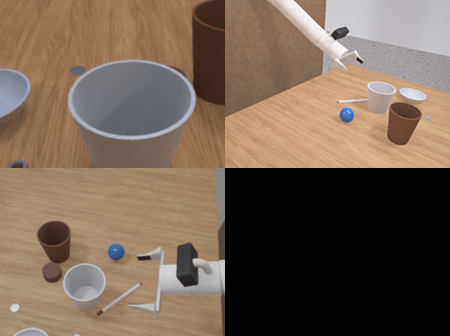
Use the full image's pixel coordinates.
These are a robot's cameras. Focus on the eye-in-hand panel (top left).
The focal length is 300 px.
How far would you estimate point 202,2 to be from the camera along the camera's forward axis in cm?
31.7

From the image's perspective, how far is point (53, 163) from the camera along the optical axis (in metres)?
0.270

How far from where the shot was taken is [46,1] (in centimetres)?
59.9

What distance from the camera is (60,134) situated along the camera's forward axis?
0.984ft

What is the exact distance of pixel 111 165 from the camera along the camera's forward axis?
0.209 m

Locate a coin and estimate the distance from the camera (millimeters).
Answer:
(77,70), 390 millimeters

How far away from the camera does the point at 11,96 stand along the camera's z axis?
0.347 m

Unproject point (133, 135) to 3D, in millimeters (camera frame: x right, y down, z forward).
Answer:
(20, 49, 284)

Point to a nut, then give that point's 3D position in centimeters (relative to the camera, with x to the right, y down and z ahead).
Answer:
(16, 167), at (-8.7, 7.5, 26.5)

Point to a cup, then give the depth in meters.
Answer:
[131,113], 0.274 meters

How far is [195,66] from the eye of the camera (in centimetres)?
32.0

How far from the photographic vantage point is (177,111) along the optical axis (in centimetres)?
23.7

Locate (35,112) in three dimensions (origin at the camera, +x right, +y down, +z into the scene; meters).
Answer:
(-0.085, 0.032, 0.330)
